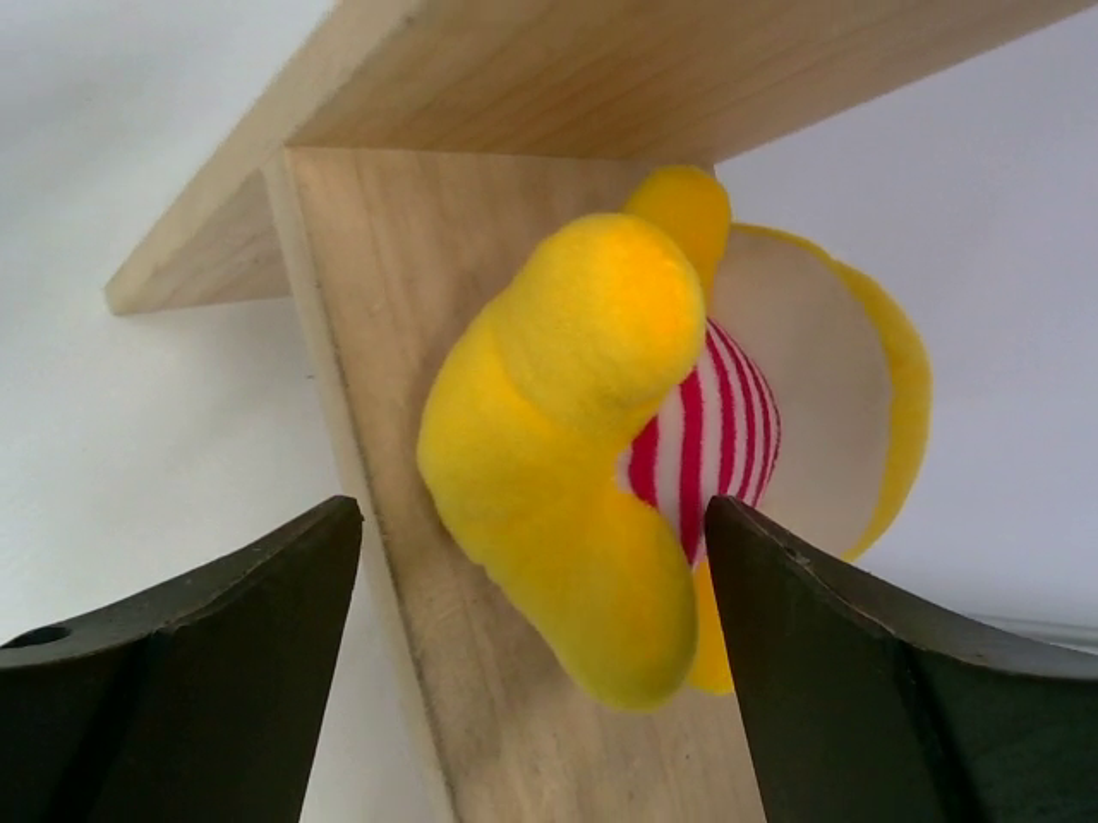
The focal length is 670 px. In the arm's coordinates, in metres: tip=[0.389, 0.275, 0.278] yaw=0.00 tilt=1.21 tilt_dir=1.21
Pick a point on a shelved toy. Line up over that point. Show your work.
Shelved toy: at (575, 395)
Spot straight below the gripper: (499, 510)
Offset right in the picture ≈ -0.002 m
Offset up in the picture ≈ 0.023 m
Picture right, in the arm's axes = (cos(yaw), sin(yaw)) = (cos(0.00), sin(0.00)) = (1.000, 0.000)
Picture up, in the arm's axes = (-sin(yaw), cos(yaw)) = (0.000, 1.000)
Move = offset right × picture right + offset up × picture up = -0.002 × (1.000, 0.000) + 0.023 × (0.000, 1.000) = (-0.002, 0.023) m
Goal = tip + move = (0.389, 0.275) + (-0.002, 0.023) = (0.387, 0.298) m
Length of the move = √((-0.002)² + 0.023²) = 0.023 m
Lined up to begin with (within 0.02 m)? 0.023 ≥ 0.02, so no
